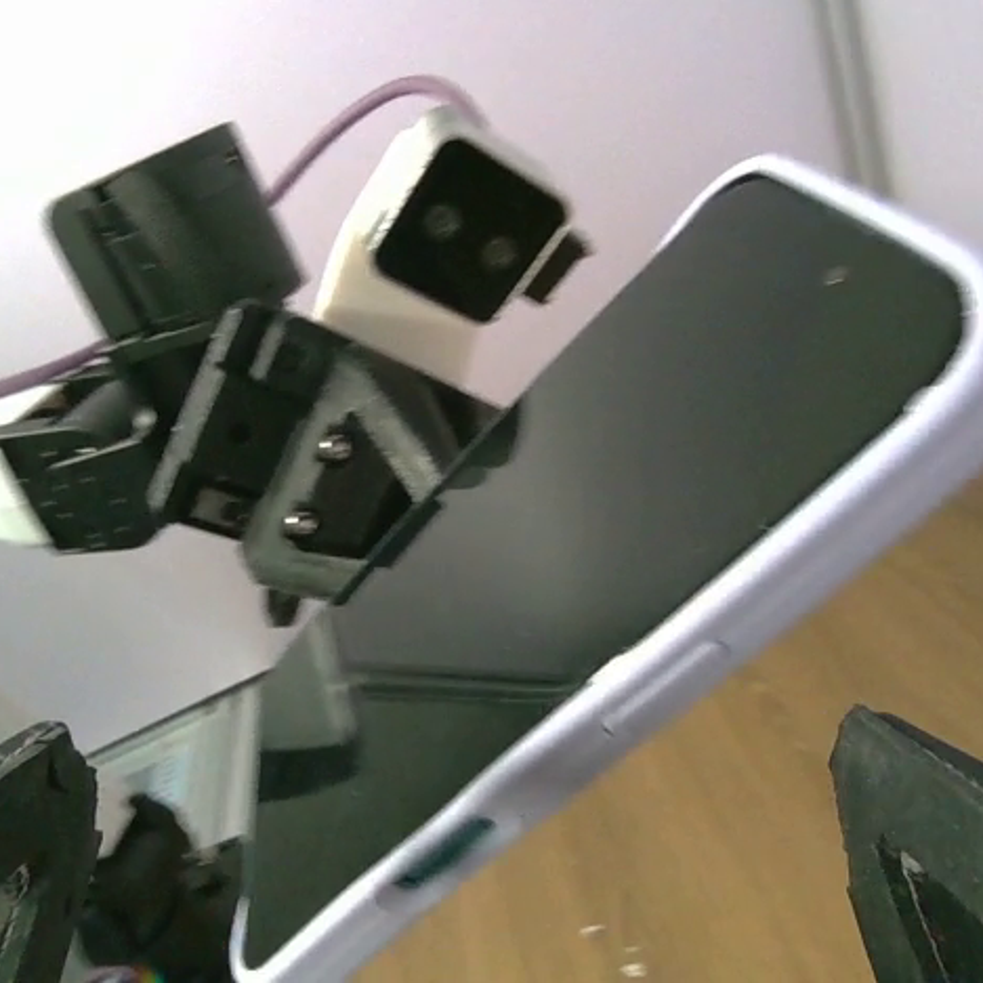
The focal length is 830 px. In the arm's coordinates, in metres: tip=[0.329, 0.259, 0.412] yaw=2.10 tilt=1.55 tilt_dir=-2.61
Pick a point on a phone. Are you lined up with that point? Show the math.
Phone: pixel (816, 364)
Where the gripper would land, going straight down: (499, 824)
Offset right in the picture ≈ 0.053 m
Offset up in the picture ≈ 0.022 m
Picture right, in the arm's axes = (cos(yaw), sin(yaw)) = (cos(2.10), sin(2.10)) = (-0.505, 0.863)
Picture up, in the arm's axes = (-sin(yaw), cos(yaw)) = (-0.863, -0.505)
Move = offset right * picture right + offset up * picture up = 0.053 * (-0.505, 0.863) + 0.022 * (-0.863, -0.505) = (-0.046, 0.035) m
Target = tip + move = (0.329, 0.259) + (-0.046, 0.035) = (0.283, 0.294) m
Length of the move = sqrt((-0.046)^2 + 0.035^2) = 0.058 m
Lined up (within 0.02 m)? 0.058 >= 0.02, so no
